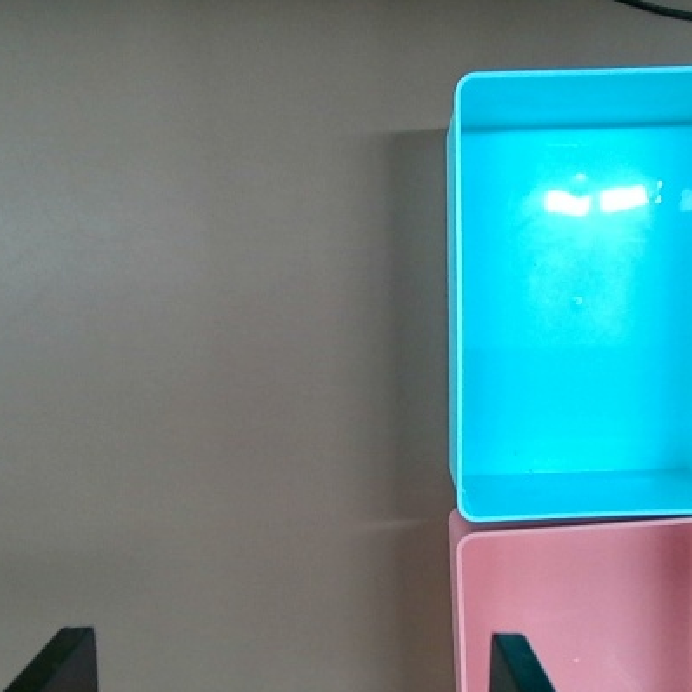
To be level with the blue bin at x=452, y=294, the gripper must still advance 0.364 m.
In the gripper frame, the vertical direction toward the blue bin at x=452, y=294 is up.
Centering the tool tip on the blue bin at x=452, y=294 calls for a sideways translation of 0.098 m right.
